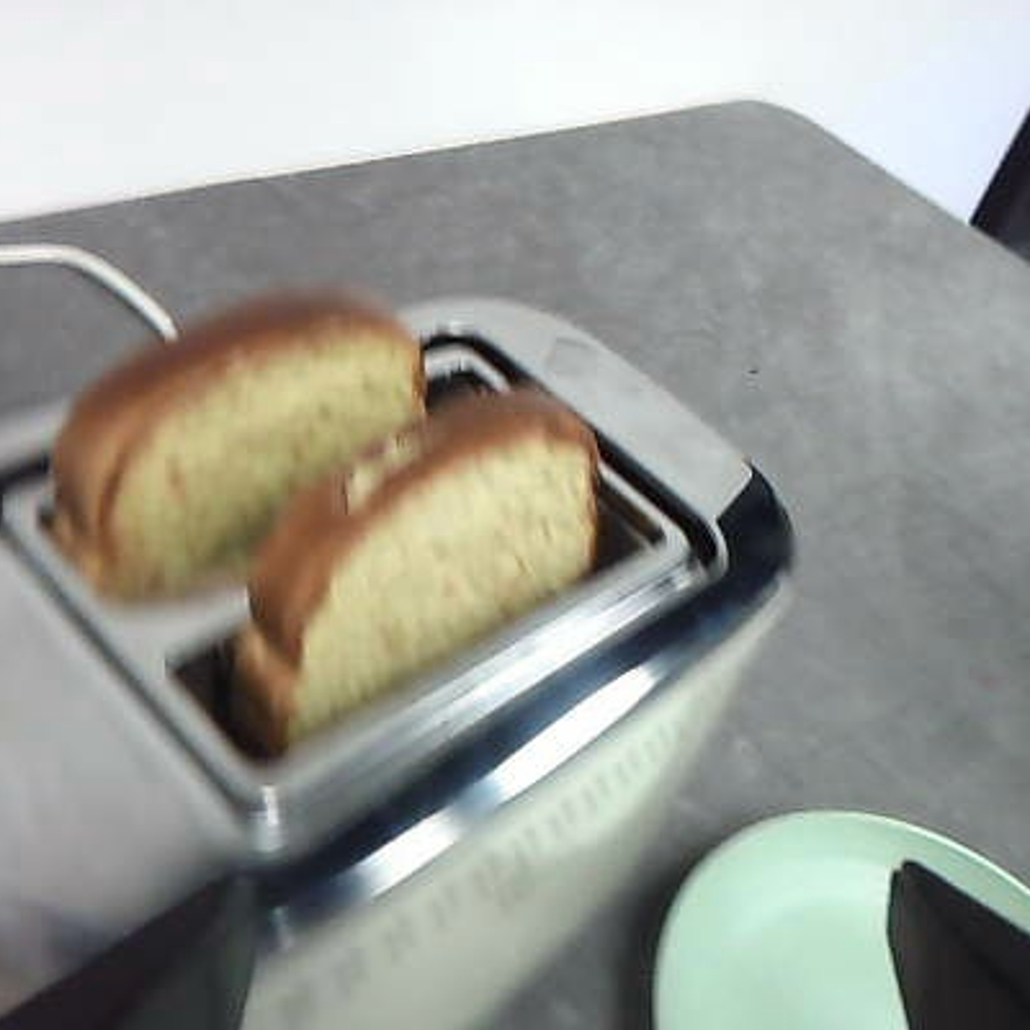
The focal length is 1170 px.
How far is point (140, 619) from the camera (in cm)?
26.8
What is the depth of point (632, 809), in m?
0.363
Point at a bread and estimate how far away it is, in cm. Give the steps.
Location: (181, 457)
Edges: (70, 558), (371, 304)
Size in pixels = √((371 - 70)² + (558 - 304)²) = 394 px
True size ≈ 9.6 cm
Depth = focal length · true size / size in pixels = 1170 · 9.6 / 394 = 28.5 cm
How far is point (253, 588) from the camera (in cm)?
26.3
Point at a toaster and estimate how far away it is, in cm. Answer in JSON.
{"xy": [37, 766], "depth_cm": 23.5}
